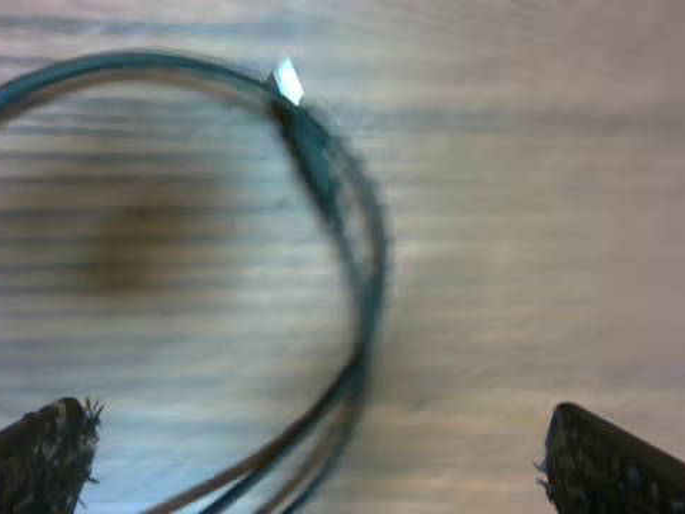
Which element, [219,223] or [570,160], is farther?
[570,160]

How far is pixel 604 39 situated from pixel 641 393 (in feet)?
0.47

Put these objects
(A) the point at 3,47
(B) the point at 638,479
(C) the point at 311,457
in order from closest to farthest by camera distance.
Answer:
(B) the point at 638,479 < (A) the point at 3,47 < (C) the point at 311,457

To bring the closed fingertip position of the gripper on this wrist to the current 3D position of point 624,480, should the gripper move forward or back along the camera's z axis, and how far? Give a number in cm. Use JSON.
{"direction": "back", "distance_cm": 2.1}

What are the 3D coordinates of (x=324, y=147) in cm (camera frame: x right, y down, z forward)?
(-0.6, -3.5, 14.6)

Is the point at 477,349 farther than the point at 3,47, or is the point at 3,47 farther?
the point at 477,349

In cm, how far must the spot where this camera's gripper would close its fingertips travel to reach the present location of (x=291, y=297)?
5.9

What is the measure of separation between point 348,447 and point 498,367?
63 mm

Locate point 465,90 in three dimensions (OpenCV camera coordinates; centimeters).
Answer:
(4.2, -5.7, 15.9)

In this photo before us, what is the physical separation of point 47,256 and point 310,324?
80 mm

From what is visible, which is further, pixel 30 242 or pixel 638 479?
pixel 30 242

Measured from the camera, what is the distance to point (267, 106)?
5.50 inches

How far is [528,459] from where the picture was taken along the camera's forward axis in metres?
0.18

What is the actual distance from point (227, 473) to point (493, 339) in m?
0.10

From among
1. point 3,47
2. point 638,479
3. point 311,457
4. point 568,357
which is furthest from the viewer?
point 568,357

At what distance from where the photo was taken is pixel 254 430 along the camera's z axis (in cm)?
15.0

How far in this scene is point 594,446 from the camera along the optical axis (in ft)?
0.27

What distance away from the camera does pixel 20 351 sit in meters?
0.13

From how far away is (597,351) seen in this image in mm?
189

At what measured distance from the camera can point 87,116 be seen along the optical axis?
0.411 feet

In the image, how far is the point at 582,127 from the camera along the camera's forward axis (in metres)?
0.17

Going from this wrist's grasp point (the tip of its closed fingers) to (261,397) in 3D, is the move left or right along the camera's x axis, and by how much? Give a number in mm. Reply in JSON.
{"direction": "left", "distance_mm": 22}

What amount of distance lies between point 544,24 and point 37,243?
17.9 cm

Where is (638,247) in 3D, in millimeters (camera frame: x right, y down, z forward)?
(118, -4, 189)

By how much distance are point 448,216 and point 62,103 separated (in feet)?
0.41

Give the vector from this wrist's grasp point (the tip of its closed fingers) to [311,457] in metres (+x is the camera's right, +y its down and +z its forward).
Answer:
(-0.007, 0.034, 0.062)

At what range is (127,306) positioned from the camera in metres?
0.13
